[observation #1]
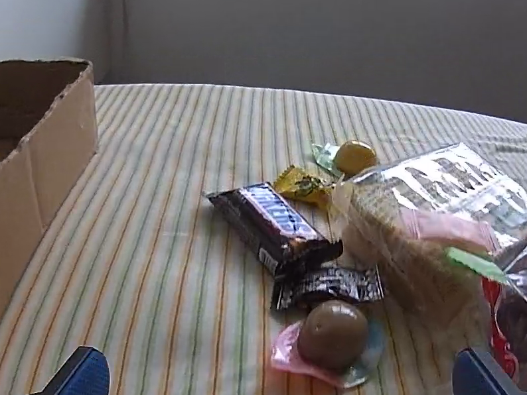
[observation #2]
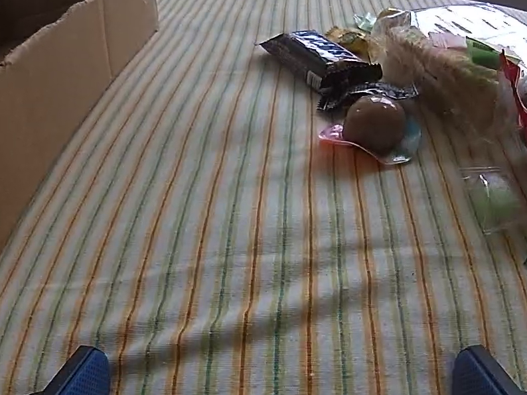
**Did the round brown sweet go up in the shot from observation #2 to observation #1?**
No

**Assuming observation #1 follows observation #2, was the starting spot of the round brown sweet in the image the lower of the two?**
No

